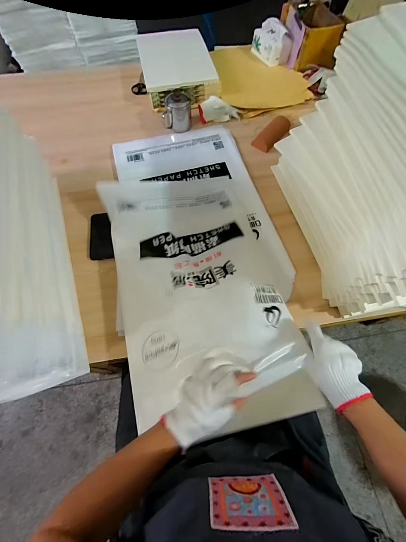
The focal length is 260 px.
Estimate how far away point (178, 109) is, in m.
0.851
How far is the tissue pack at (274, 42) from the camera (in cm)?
103.3
